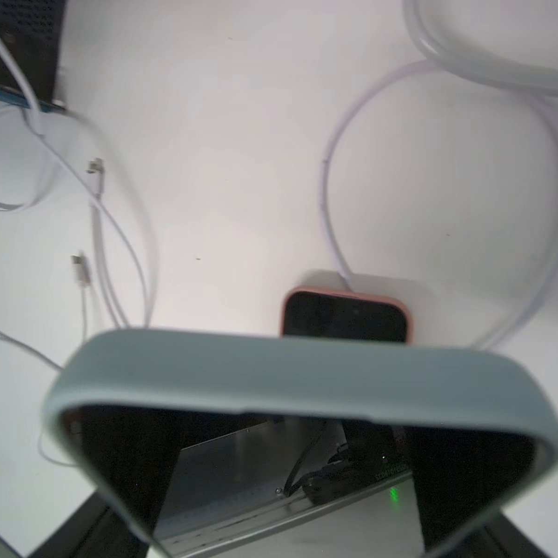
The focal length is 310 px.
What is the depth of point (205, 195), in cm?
21.9
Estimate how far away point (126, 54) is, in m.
0.238
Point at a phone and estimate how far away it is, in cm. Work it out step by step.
Pixel: (321, 312)
Opposite edges: (283, 310), (410, 318)
Size in the image = √((410 − 283)² + (318 − 310)²) = 127 px
Actual size ≈ 7.1 cm
Distance from the camera = focal length × actual size ÷ size in the image = 310 × 7.1 ÷ 127 = 17.3 cm
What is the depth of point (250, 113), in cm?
20.6
